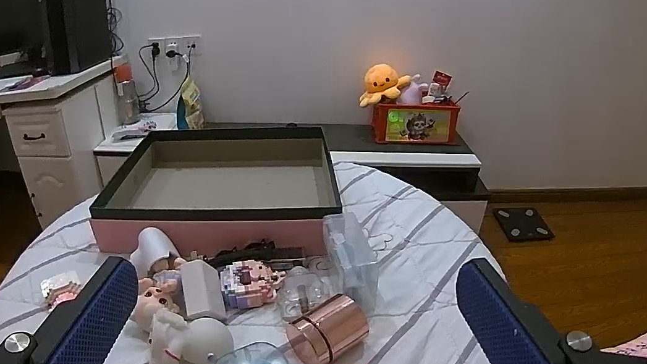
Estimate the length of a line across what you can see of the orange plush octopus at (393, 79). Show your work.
Real size ~ 18.4 cm
Edge pixels: (364, 87), (410, 76)
Size in pixels = sqrt((410 - 364)**2 + (87 - 76)**2) = 47 px
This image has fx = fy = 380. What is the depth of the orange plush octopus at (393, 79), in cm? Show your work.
Depth = focal length * real size / size in pixels = 380 * 18.4 / 47 = 148.8 cm
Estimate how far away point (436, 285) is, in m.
0.35
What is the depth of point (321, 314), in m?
0.28
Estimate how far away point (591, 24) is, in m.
1.34
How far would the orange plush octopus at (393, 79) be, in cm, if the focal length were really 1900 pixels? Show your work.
Depth = focal length * real size / size in pixels = 1900 * 18.4 / 47 = 743.8 cm
